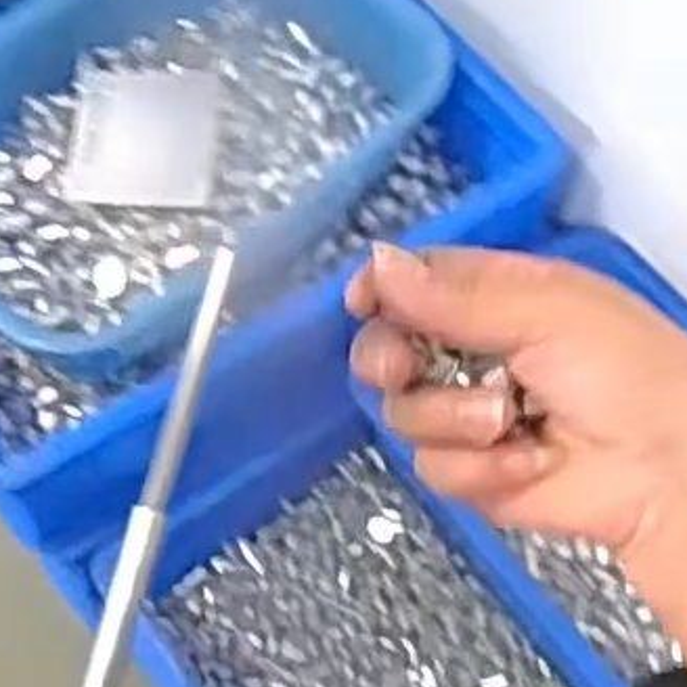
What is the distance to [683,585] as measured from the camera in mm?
367

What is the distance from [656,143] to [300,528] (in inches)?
13.13

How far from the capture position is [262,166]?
0.805m

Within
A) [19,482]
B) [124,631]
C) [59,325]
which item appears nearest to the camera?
[124,631]

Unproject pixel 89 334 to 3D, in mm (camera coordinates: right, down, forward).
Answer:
(-155, -6, 755)

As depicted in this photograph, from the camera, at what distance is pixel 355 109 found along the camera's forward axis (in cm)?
85.4

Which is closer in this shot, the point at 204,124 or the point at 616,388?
the point at 616,388

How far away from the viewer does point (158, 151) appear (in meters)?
0.805

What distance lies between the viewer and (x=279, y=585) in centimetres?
82.8

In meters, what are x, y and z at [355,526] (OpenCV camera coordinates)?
(0.008, 0.123, 0.841)

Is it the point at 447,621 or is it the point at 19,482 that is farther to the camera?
the point at 447,621

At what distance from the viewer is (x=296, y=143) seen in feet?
2.691

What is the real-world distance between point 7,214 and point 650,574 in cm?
55.4

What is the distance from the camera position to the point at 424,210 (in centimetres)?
84.3

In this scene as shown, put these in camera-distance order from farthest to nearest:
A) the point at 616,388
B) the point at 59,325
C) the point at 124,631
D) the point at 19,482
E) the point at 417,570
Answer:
the point at 417,570, the point at 59,325, the point at 19,482, the point at 124,631, the point at 616,388

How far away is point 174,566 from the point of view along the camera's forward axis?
82.2 centimetres

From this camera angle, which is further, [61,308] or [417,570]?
[417,570]

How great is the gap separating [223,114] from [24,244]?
0.504ft

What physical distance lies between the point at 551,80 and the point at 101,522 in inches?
15.39

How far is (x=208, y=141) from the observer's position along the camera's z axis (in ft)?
2.650

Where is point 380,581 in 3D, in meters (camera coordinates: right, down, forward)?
(0.024, 0.159, 0.833)

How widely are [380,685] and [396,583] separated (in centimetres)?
7.2

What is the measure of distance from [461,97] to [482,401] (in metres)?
0.475
